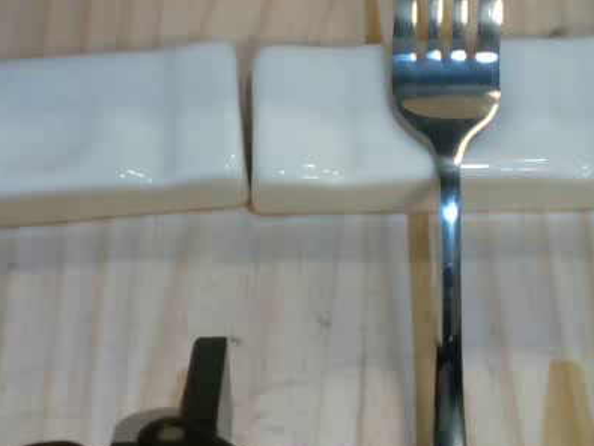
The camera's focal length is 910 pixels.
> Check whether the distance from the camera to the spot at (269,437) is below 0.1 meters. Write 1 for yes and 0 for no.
0
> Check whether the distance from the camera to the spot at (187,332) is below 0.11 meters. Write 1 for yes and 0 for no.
0
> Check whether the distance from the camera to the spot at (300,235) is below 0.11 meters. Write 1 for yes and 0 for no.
0
